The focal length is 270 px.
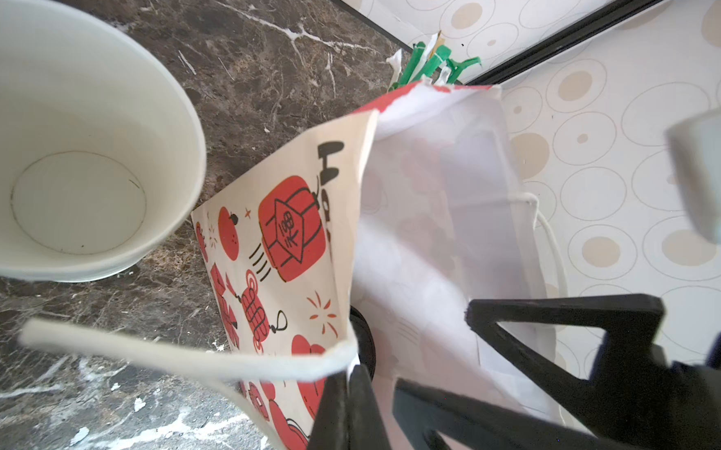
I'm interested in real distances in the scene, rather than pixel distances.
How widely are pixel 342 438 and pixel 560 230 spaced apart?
28.50 inches

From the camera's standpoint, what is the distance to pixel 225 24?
329 mm

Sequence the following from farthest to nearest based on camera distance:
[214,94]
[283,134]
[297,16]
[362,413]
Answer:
[297,16], [283,134], [214,94], [362,413]

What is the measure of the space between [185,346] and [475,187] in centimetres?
29.4

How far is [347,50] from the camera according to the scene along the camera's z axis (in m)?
0.465

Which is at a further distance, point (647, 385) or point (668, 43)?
point (668, 43)

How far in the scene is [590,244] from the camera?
1.957 ft

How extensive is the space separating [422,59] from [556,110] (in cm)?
55.7

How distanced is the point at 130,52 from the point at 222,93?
0.238 metres

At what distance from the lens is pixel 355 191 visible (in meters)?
0.082

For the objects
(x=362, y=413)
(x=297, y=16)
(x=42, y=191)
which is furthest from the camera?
(x=297, y=16)

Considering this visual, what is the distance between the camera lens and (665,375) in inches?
4.80

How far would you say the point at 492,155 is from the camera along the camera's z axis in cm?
16.9

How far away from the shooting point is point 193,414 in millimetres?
259

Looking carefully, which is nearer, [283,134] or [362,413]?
[362,413]

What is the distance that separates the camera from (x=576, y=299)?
139 millimetres

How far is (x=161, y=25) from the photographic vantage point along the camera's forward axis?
28.2 cm

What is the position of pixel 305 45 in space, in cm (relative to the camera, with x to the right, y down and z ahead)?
(-8.3, -25.0, 40.6)

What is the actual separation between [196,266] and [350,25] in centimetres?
44.3

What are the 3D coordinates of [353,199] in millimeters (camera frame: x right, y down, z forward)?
(-2, -7, 82)

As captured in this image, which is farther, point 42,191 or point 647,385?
point 42,191

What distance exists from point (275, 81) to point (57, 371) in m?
0.354

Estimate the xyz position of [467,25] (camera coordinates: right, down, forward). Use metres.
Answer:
(0.222, -0.391, 0.589)
